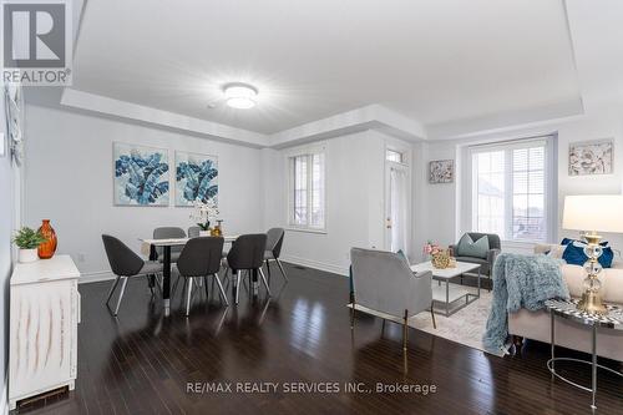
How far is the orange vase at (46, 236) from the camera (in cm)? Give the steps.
Edge pixels: (48, 219), (46, 259)
Real size ≈ 32.8 cm
Apparent size = sqrt((48 - 46)^2 + (259 - 219)^2) = 40 px
Focal length ≈ 310 px
Depth = focal length * real size / apparent size = 310 * 32.8 / 40 = 254.2 cm
